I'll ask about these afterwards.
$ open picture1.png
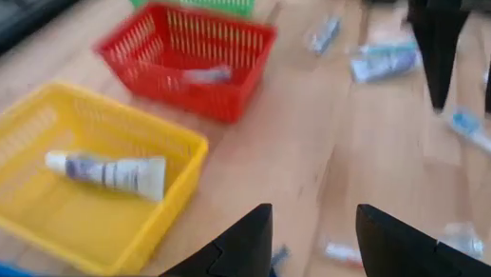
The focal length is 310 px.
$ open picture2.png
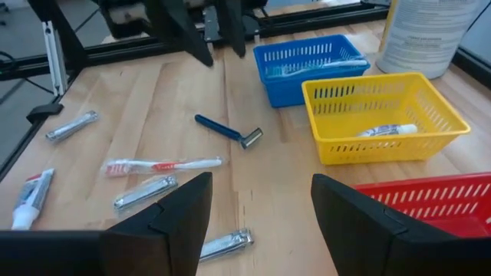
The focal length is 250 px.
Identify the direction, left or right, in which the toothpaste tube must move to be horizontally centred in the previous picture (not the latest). right
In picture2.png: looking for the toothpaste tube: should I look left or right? left
